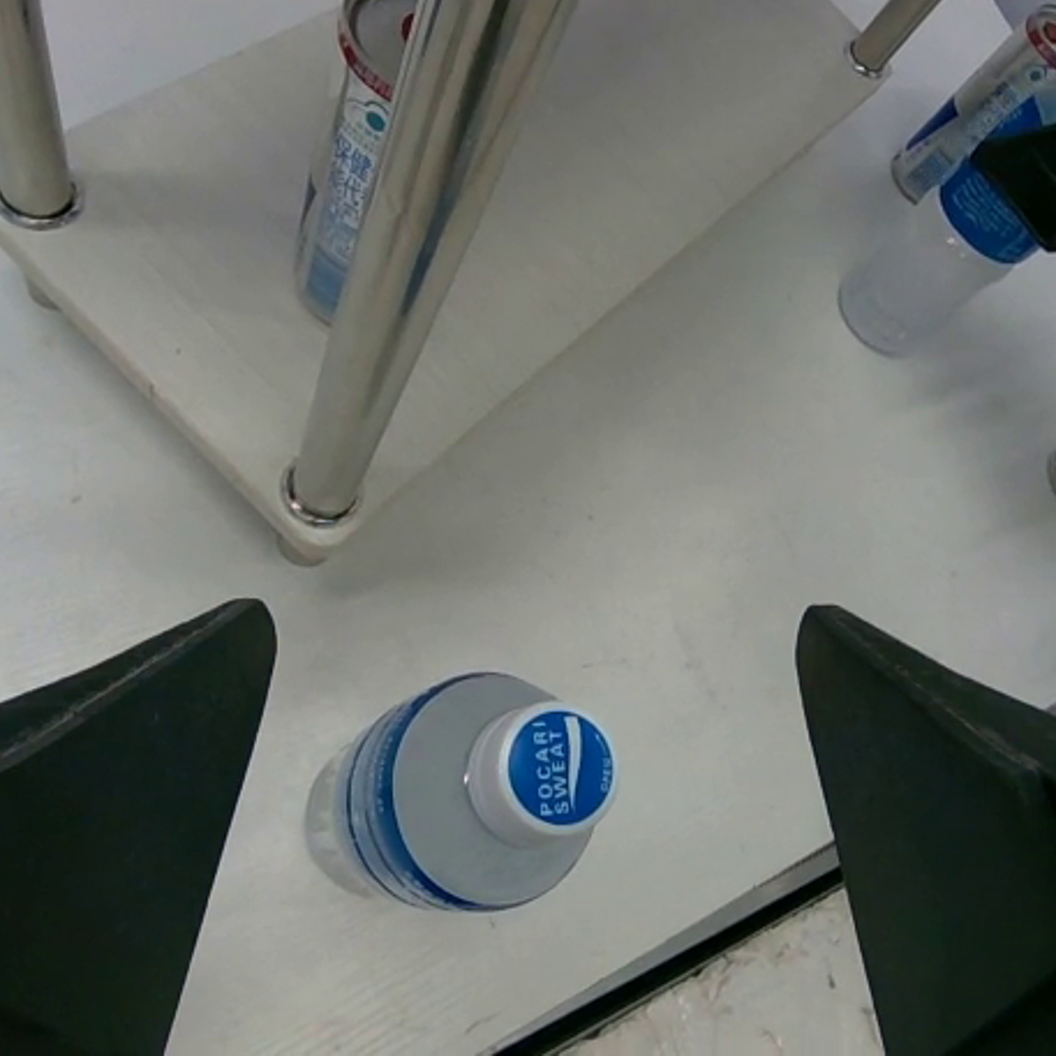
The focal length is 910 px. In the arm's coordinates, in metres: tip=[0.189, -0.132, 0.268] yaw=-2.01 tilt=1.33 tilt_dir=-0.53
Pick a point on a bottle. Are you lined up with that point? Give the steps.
Bottle: pixel (467, 802)
Spot straight below the gripper: (409, 726)
Error right in the picture ≈ 0.012 m
Error up in the picture ≈ -0.021 m
Picture right, in the arm's axes = (cos(yaw), sin(yaw)) = (cos(-2.01), sin(-2.01)) = (-0.425, -0.905)
Picture up, in the arm's axes = (-sin(yaw), cos(yaw)) = (0.905, -0.425)
Move = error right × picture right + error up × picture up = 0.012 × (-0.425, -0.905) + (-0.021) × (0.905, -0.425) = (-0.024, -0.002) m
Target = tip + move = (0.189, -0.132) + (-0.024, -0.002) = (0.165, -0.134) m
Length of the move = √((-0.024)² + (-0.002)²) = 0.024 m
Lined up (within 0.02 m)? 0.024 ≥ 0.02, so no
